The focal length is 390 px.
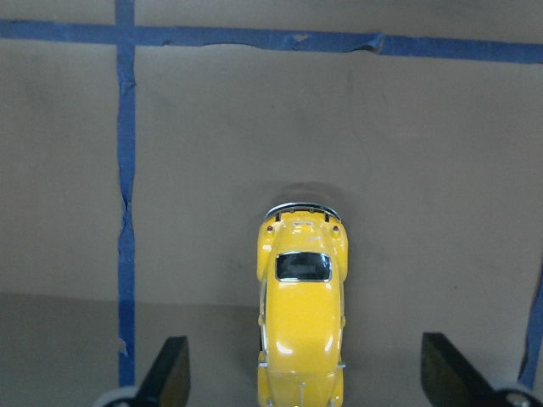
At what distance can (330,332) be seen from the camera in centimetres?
17.8

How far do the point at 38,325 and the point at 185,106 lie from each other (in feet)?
0.518

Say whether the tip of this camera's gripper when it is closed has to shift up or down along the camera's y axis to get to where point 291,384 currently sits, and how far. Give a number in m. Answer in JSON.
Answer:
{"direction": "down", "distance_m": 0.025}

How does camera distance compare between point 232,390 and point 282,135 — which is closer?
point 282,135

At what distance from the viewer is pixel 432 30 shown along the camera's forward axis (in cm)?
20.3

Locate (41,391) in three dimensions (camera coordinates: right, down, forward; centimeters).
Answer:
(-14.3, 11.6, 24.3)

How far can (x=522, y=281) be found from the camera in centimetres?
22.2

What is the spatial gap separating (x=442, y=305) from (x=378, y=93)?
0.125 metres

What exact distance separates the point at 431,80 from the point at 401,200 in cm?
6.5

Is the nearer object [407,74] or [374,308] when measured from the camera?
[407,74]

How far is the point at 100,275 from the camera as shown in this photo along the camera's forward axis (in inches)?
9.04

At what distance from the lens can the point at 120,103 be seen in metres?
0.214

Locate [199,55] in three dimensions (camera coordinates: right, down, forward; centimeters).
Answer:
(-3.9, -7.8, 20.9)

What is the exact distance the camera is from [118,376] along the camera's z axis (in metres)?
0.239

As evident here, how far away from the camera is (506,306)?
0.225 metres

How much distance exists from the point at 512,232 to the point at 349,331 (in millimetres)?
107

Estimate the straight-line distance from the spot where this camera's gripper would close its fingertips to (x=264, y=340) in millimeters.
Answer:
31

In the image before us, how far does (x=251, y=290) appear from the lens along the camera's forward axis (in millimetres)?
227

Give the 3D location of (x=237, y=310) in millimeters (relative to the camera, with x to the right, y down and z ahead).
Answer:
(-21, 63, 230)

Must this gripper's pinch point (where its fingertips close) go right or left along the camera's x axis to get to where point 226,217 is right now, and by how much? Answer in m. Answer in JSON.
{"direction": "left", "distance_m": 0.038}

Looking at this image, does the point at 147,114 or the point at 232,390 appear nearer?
the point at 147,114

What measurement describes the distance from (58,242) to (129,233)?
4.2 cm

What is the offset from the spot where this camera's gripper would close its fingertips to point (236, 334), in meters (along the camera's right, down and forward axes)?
(-0.034, 0.020, 0.072)

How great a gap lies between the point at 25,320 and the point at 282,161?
181 mm

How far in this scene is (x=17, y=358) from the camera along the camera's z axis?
24.0 centimetres
